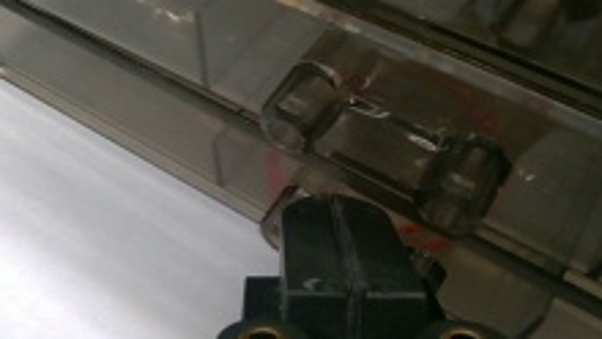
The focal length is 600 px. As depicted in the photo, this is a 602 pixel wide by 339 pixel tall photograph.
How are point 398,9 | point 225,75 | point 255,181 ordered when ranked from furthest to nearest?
1. point 255,181
2. point 225,75
3. point 398,9

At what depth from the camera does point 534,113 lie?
0.075 metres

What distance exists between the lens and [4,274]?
128mm

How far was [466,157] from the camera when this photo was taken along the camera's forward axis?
0.081 meters

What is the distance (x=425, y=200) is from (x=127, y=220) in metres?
0.079

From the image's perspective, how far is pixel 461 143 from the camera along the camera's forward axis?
0.271 ft

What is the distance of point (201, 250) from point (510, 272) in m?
0.066

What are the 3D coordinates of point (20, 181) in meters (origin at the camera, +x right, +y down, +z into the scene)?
(-0.068, 0.003, 0.141)

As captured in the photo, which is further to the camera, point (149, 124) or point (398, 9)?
point (149, 124)

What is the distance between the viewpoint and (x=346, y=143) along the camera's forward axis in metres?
0.087

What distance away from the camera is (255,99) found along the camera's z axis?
10.4cm

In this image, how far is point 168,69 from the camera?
112mm

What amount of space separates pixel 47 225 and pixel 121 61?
0.044 meters

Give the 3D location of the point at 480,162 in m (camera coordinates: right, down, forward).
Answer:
(0.024, -0.001, 0.080)

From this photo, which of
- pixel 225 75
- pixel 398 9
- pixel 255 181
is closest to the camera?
pixel 398 9

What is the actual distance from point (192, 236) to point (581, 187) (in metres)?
0.084

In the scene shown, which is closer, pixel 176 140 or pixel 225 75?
pixel 225 75

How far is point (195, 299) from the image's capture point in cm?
12.6

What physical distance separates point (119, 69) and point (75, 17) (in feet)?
0.043

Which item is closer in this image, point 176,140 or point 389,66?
point 389,66

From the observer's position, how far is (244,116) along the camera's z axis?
0.361 ft

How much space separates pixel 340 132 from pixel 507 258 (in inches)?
1.39

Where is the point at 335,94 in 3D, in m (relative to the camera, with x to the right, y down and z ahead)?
(0.005, -0.011, 0.088)
